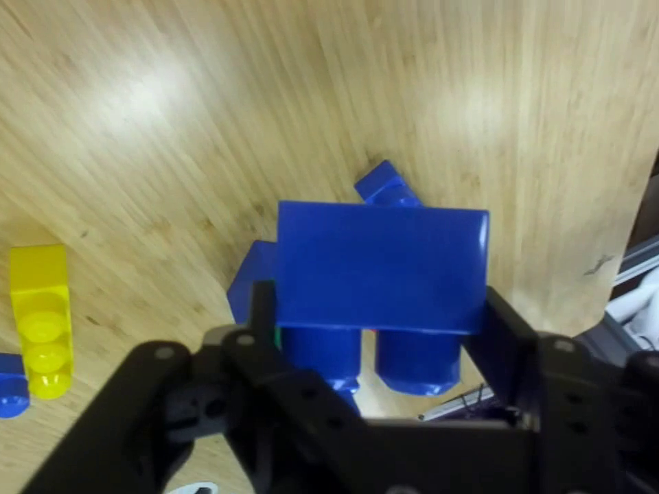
### Could you estimate how far the surface at (x=272, y=338) is from the camera (cm)?
approximately 12.5 cm

### Does the camera see the surface at (x=390, y=398) at a greater distance than the surface at (x=55, y=158)? True or false?
true

### From the camera's point of view, is the surface at (x=586, y=301) or the surface at (x=250, y=208) farther away?
the surface at (x=586, y=301)

### please estimate depth for the surface at (x=205, y=222)
Use cm.
approximately 34.9 cm

